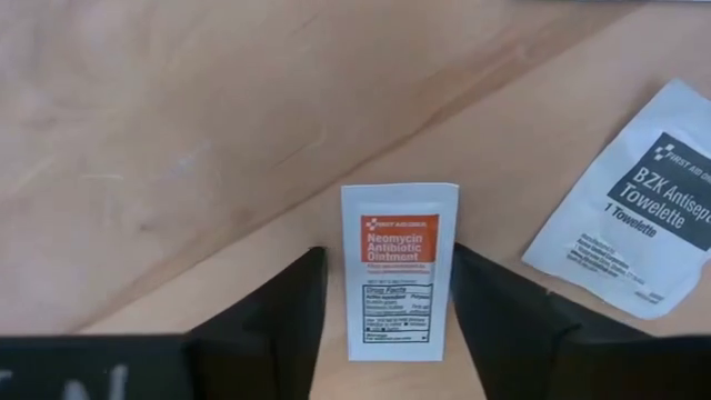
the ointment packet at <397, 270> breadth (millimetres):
30
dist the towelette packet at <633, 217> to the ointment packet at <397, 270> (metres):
0.065
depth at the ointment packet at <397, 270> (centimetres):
10.4
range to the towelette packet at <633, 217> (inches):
3.7
